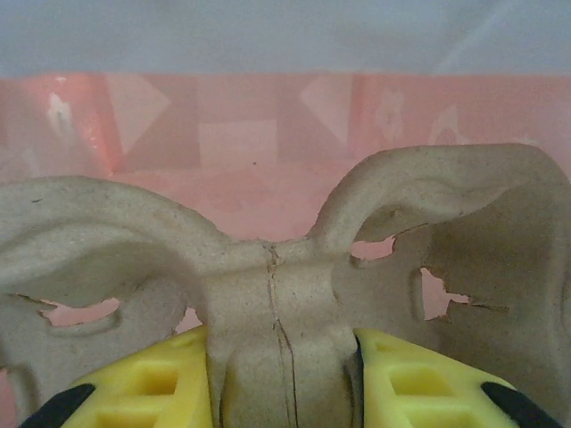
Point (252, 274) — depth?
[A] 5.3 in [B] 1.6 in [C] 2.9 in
[C] 2.9 in
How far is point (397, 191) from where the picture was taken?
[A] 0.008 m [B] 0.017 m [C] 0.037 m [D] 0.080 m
[D] 0.080 m
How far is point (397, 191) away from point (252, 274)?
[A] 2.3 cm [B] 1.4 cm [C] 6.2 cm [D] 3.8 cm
[D] 3.8 cm
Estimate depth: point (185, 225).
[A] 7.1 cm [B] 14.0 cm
[A] 7.1 cm
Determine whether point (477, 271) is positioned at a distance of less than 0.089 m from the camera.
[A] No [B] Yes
[A] No
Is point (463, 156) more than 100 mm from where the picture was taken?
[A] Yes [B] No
[B] No
